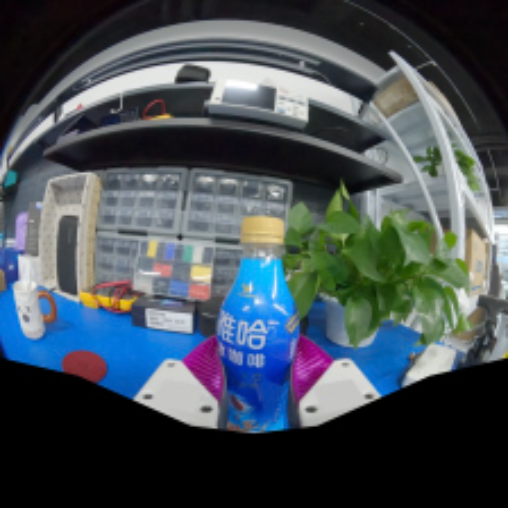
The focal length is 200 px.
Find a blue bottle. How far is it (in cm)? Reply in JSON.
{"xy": [259, 341], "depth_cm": 9.5}
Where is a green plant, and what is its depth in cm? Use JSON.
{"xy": [375, 261], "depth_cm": 22.7}
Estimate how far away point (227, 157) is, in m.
0.520
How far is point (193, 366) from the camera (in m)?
0.091
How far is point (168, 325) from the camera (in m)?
0.367
